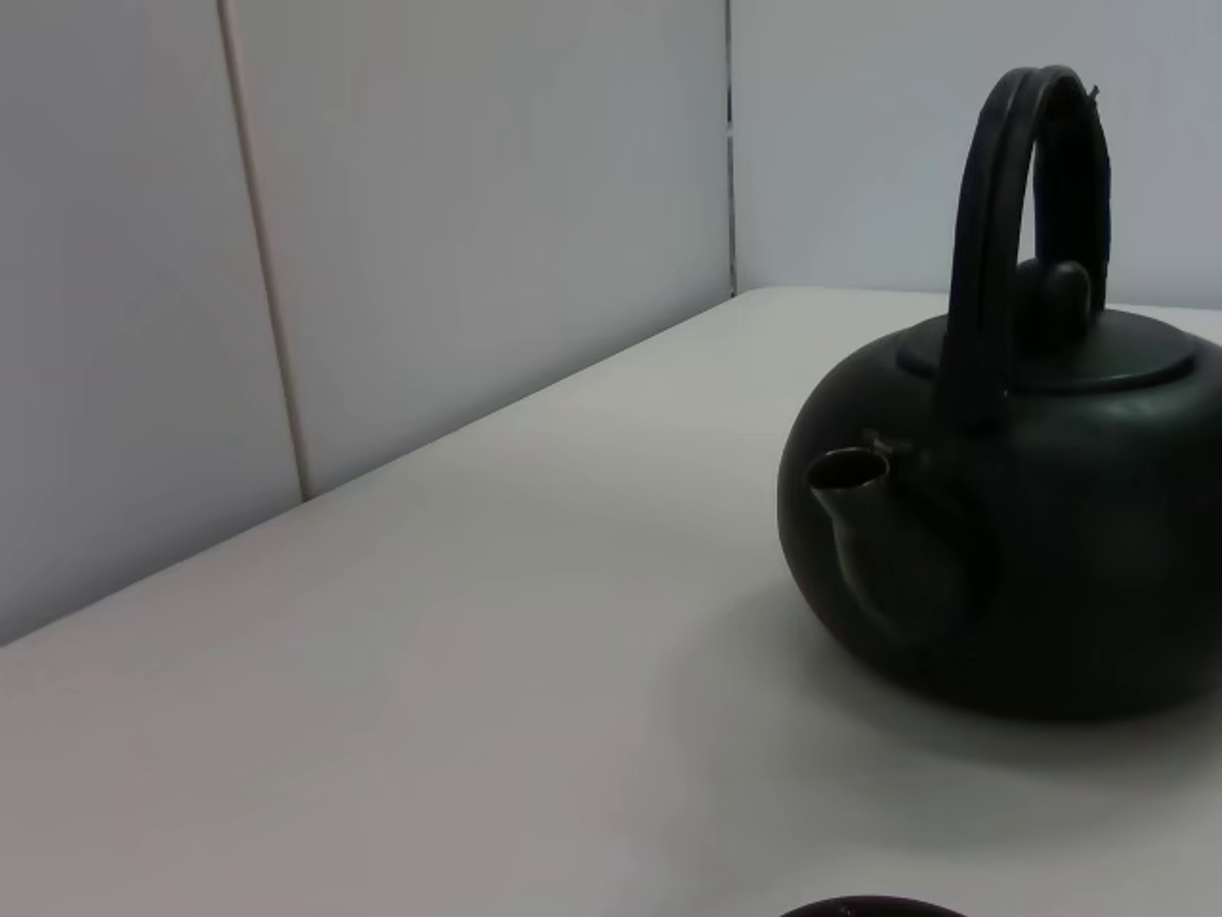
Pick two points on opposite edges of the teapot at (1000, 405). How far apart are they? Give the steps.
Actual size ≈ 15.2 cm
Edge pixels: (1000, 83), (1000, 713)
Apparent size = 713 - 83 = 630 px
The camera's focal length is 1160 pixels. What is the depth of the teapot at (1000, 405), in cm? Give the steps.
Depth = focal length · actual size / apparent size = 1160 · 15.2 / 630 = 28.0 cm
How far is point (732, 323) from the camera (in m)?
0.709
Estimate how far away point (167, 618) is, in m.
0.392
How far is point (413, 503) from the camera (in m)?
0.472
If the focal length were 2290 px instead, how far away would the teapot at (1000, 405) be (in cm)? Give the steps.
Depth = focal length · actual size / apparent size = 2290 · 15.2 / 630 = 55.3 cm
